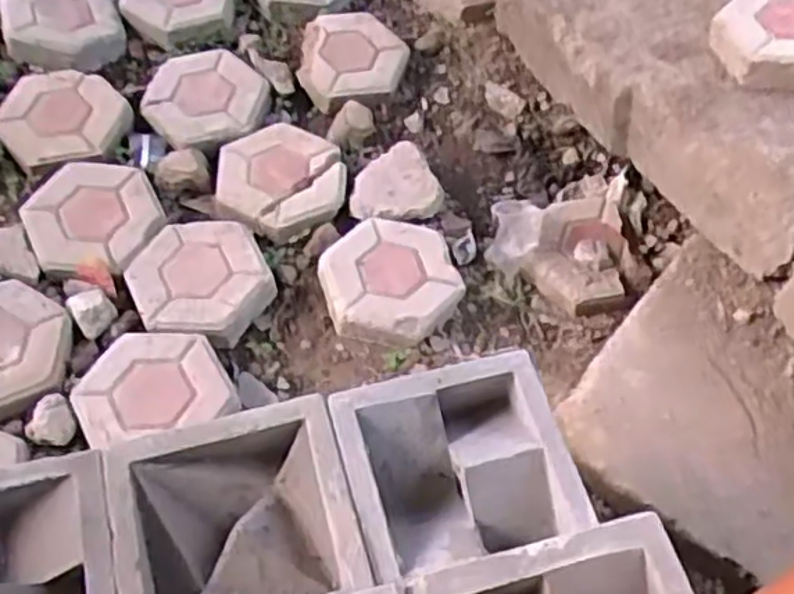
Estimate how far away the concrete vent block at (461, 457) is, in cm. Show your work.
Edges: (352, 500), (558, 430)
Actual span ≈ 19.9 cm
Span in the image = √((558 - 352)² + (500 - 430)²) = 218 px
Focal length ≈ 840 px
Distance from the camera = focal length × actual span / span in the image = 840 × 19.9 / 218 = 76.7 cm
